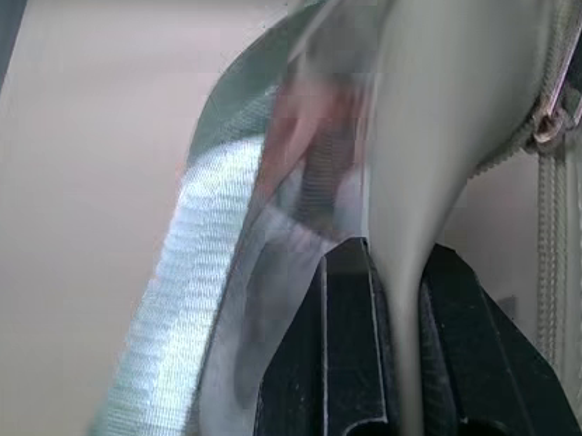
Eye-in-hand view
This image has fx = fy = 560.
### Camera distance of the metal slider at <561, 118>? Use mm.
roughly 107 millimetres

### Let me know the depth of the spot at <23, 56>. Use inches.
roughly 11.5 inches

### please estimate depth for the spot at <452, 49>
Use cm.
roughly 9.2 centimetres

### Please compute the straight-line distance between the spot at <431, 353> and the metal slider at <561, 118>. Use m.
roughly 0.066 metres

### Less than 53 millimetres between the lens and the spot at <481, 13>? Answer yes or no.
no

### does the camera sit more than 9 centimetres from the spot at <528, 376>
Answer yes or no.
no

